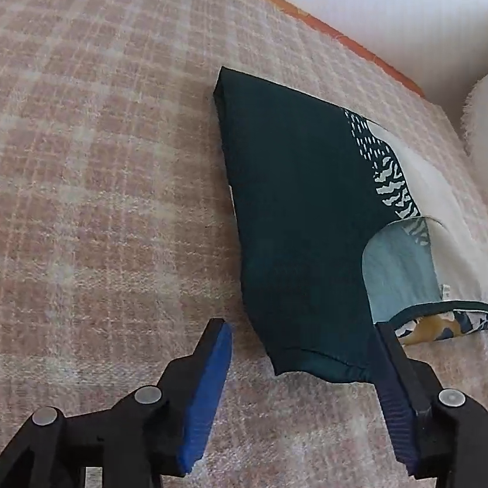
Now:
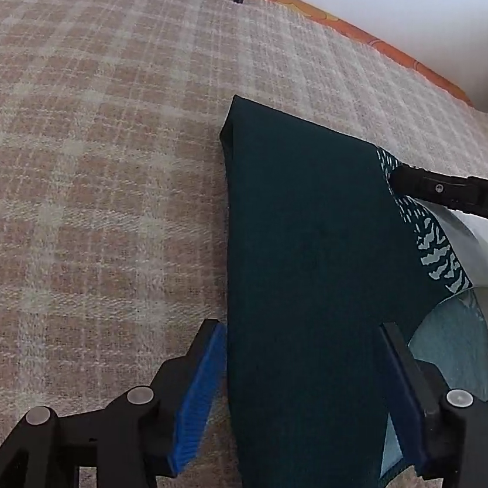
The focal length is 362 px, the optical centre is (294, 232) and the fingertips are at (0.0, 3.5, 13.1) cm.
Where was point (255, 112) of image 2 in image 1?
[242, 76]
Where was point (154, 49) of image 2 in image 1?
[159, 23]
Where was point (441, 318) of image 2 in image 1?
[389, 236]
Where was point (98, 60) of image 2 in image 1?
[115, 27]
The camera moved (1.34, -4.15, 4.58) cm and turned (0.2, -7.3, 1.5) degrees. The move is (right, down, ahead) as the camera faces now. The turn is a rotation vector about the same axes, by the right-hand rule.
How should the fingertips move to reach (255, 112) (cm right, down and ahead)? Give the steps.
Same point in image 1: (242, 76)
Lens distortion: too large to triangulate
Depth by eye ≈ 20.9 cm
Right of the camera ≈ -2.3 cm
Down from the camera ≈ -7.3 cm
Offset = (right, down, depth) − fingertips = (-2.3, -7.3, 20.9) − (0.0, 3.5, 13.1) = (-2.3, -10.8, 7.8) cm
Is that point where the fingertips would close? no
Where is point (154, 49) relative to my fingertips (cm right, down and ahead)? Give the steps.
Same point in image 1: (159, 23)
Lens distortion: too large to triangulate
Depth by eye ≈ 21.3 cm
Right of the camera ≈ -9.7 cm
Down from the camera ≈ -12.7 cm
Offset = (right, down, depth) − fingertips = (-9.7, -12.7, 21.3) − (0.0, 3.5, 13.1) = (-9.7, -16.2, 8.2) cm
Is that point where the fingertips would close? no
